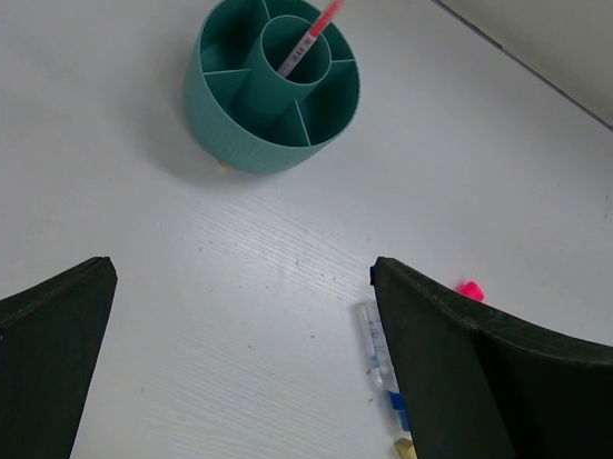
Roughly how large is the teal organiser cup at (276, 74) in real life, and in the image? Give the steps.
Real size ~ 16.2 cm
Opposite edges: (244, 170), (301, 0)
Size in pixels = sqrt((301 - 244)**2 + (170 - 0)**2) = 179 px
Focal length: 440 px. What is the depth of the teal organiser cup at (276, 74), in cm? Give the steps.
Distance from the camera = focal length * real size / size in pixels = 440 * 16.2 / 179 = 39.8 cm
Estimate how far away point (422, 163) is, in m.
0.518
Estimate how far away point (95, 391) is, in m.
0.346
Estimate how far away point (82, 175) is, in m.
0.379
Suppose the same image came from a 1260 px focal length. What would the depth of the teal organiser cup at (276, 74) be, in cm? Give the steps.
Distance from the camera = focal length * real size / size in pixels = 1260 * 16.2 / 179 = 114.0 cm
